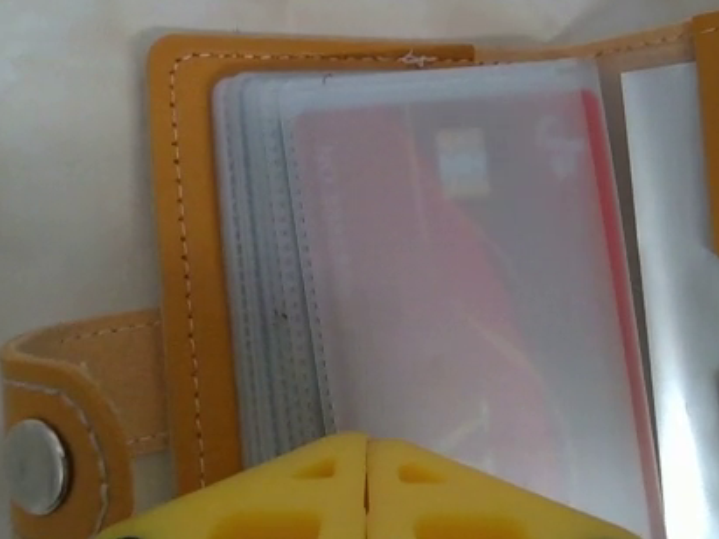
The spot at <34, 114> lies at roughly 10.2 cm from the camera.
The vector from the spot at <301, 468> to the spot at <163, 112> has a length of 5.7 cm.
Taking depth into account, the spot at <375, 217> and the spot at <628, 410> are 5.5 cm apart.
The spot at <251, 76> sits 10.5 cm from the camera.
The range from the camera to the spot at <418, 212> is 10.5 cm.
Of the spot at <163, 112> and the spot at <301, 468>, nearest the camera position is the spot at <301, 468>.
The spot at <375, 217> appears at a camera distance of 10.3 cm.
